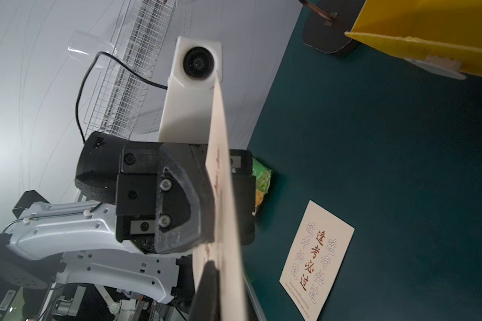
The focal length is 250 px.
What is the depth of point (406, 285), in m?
0.25
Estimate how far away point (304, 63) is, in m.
0.59
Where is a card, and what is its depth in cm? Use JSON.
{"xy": [322, 238], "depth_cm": 36.6}
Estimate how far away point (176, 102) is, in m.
0.17
